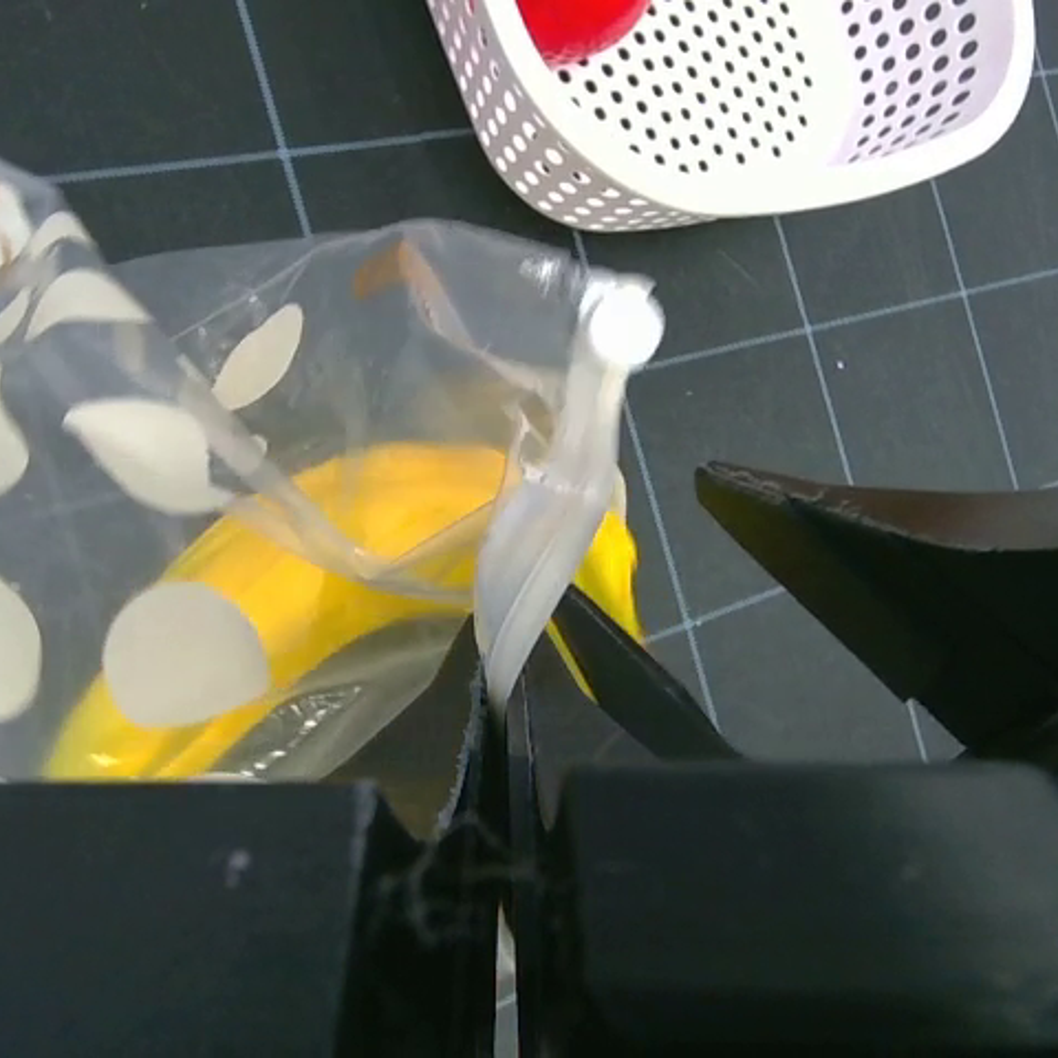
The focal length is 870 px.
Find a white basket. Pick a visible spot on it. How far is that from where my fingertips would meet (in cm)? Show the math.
Where the fingertips would meet: at (505, 640), depth: about 14.9 cm
White basket: at (735, 109), depth: about 38.5 cm
Ahead = object depth - fingertip depth = 38.5 - 14.9 = 23.6 cm
Right of the fingertips: about 9.8 cm
Down from the fingertips: about -20.8 cm
Straight-line distance = sqrt(ahead^2 + right^2 + down^2) = sqrt(23.6^2 + 9.8^2 + (-20.8)^2) = 32.9 cm
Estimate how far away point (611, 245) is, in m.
0.36
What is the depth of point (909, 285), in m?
0.42
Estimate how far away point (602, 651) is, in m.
0.16
